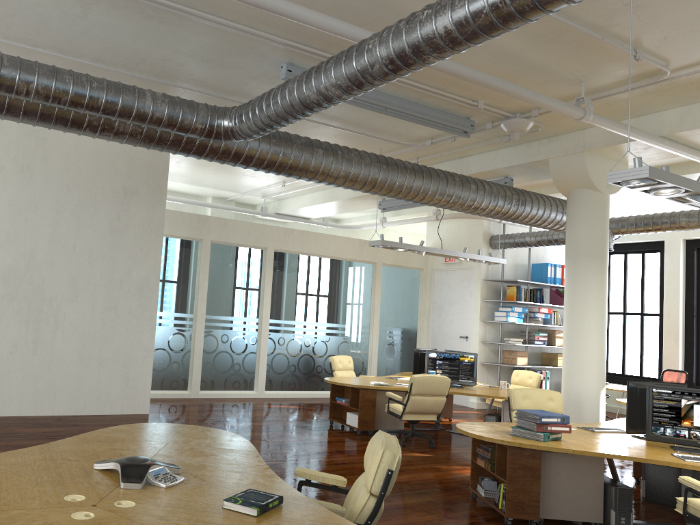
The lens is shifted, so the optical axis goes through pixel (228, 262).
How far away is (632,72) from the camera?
20.5ft

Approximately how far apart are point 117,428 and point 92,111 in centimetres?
279

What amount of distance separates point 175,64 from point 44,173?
2.97 m

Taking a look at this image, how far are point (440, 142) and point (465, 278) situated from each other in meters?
5.52

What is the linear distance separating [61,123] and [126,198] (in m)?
3.58

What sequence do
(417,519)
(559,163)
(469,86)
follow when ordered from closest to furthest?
(417,519)
(469,86)
(559,163)

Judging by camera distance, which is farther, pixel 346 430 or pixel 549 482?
pixel 346 430

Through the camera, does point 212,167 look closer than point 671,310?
Yes

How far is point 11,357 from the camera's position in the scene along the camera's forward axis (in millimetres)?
8517

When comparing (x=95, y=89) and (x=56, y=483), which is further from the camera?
(x=95, y=89)

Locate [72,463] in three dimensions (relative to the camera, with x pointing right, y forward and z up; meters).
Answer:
(-0.90, 3.49, -1.16)

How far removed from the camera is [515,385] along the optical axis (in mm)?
10846

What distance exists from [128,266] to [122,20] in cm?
424

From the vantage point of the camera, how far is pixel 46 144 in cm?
885

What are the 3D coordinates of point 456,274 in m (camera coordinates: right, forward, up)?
(5.17, 13.79, -0.27)

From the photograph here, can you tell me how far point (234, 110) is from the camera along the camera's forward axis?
5.90 m

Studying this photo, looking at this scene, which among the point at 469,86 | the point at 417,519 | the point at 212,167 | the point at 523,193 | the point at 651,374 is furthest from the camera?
the point at 651,374

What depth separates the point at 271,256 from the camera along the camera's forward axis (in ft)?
40.8

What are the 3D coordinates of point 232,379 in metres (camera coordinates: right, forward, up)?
(0.06, 11.98, -2.32)

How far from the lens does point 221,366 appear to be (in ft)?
39.0

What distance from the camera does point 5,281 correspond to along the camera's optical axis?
8513 millimetres

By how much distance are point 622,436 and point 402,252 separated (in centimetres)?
846

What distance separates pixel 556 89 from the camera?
22.5 feet
